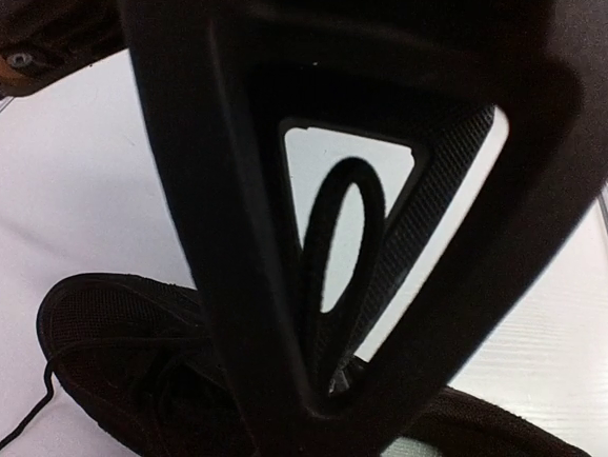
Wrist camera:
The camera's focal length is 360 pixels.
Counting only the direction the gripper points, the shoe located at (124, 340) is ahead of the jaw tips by three centimetres.
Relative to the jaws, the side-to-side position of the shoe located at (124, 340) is eight centimetres to the left.
